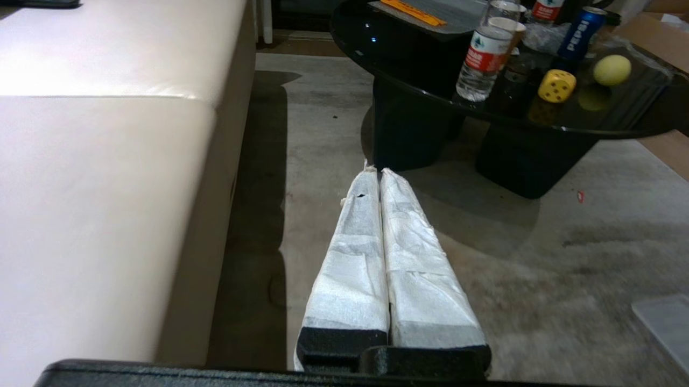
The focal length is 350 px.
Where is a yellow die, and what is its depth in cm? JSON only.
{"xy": [558, 84], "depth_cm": 67.8}
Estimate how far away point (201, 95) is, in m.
0.620
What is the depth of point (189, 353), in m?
0.439
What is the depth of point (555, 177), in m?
1.052
